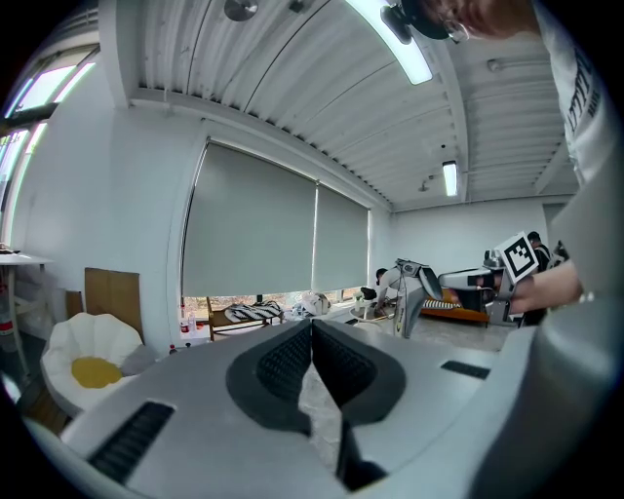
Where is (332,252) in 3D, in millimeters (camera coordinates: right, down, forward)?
(386, 83, 2622)

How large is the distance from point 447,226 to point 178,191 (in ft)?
16.49

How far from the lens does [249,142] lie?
4.950 feet

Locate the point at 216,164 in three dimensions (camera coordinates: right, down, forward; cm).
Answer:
(-111.8, -99.8, 143.2)

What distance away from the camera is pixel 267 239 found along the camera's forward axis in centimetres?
185.5

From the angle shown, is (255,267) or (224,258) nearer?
(224,258)

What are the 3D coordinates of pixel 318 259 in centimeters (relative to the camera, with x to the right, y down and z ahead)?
(11.3, 18.8, 240.1)

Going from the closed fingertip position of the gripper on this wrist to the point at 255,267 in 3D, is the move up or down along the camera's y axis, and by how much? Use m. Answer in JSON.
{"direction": "down", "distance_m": 0.184}

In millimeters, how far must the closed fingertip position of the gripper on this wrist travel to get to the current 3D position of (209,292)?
1751

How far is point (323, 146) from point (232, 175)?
1377mm

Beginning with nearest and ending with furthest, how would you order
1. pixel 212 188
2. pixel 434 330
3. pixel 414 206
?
1. pixel 212 188
2. pixel 434 330
3. pixel 414 206

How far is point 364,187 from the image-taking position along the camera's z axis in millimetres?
2868

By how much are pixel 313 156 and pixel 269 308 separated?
2097 mm

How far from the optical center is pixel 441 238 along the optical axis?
3.03 metres

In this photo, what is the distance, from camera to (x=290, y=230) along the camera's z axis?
207.2 cm

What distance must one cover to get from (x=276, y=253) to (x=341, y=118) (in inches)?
75.49

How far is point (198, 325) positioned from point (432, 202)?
5161mm

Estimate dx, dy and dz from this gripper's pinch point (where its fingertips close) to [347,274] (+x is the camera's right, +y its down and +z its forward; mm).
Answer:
(717, 472, 2777)

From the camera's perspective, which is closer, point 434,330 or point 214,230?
point 214,230

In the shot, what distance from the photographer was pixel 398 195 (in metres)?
3.29

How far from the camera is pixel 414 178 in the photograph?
246.0 cm

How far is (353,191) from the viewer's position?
276.5 centimetres

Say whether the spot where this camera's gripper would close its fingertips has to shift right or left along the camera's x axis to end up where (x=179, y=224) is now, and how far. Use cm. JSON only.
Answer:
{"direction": "left", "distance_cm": 121.0}

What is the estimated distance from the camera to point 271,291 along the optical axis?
1.86m

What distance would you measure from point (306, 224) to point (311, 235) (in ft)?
0.62

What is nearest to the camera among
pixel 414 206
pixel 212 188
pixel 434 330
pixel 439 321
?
pixel 212 188
